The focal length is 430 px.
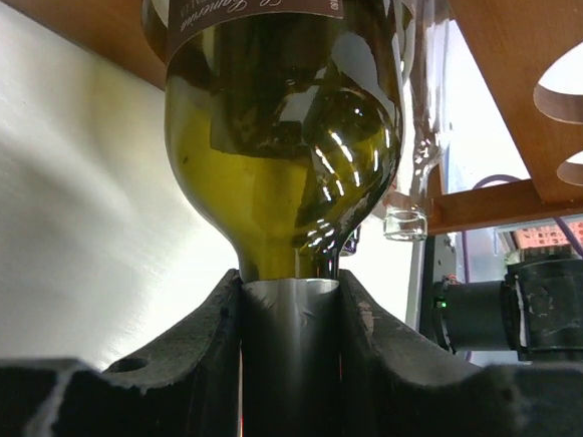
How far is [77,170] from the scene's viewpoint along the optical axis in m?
0.15

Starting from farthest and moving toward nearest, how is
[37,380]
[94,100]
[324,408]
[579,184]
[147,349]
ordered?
[579,184] → [94,100] → [324,408] → [147,349] → [37,380]

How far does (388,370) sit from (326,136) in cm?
5.9

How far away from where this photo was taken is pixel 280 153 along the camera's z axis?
0.348 ft

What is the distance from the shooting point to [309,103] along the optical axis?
0.11 m

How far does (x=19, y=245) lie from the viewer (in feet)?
0.42

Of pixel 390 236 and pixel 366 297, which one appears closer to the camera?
pixel 366 297

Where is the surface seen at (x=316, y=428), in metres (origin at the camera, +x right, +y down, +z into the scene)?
(0.006, 0.051, 0.104)

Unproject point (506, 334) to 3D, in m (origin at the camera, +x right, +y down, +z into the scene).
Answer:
(0.182, 0.098, 0.361)

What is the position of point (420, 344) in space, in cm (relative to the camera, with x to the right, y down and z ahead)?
(2.5, 2.5, 8.4)

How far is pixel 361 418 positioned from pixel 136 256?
0.343 ft

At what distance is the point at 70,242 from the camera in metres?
0.14

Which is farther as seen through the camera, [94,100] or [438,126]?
[438,126]

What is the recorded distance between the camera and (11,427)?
0.107 ft

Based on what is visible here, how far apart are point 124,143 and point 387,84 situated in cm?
10.1

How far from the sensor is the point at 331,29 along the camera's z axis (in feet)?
0.35

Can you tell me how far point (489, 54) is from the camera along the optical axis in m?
0.15

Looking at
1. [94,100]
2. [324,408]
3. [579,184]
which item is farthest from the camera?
[579,184]

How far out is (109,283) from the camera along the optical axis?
0.493 feet

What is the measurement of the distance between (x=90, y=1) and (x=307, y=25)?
0.239 feet

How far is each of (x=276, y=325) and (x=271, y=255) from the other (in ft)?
0.06

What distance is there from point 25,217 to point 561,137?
0.23 metres
